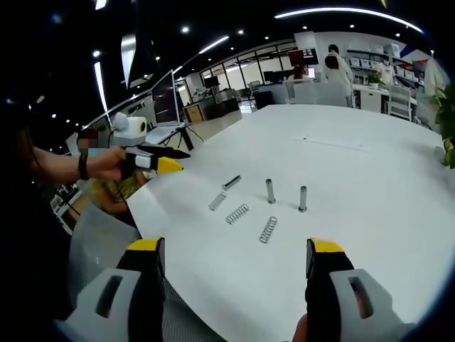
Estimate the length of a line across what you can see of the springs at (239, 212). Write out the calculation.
Real size ~ 5.6 cm
Edge pixels: (227, 222), (247, 206)
Size in pixels = sqrt((247 - 227)**2 + (222 - 206)**2) = 26 px
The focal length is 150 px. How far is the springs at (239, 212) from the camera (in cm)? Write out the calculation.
Depth = focal length * real size / size in pixels = 150 * 5.6 / 26 = 32.3 cm
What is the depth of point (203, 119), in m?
4.808
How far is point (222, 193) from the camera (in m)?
0.384
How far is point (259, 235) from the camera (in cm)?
25.5
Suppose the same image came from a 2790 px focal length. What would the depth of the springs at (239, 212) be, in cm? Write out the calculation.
Depth = focal length * real size / size in pixels = 2790 * 5.6 / 26 = 600.9 cm
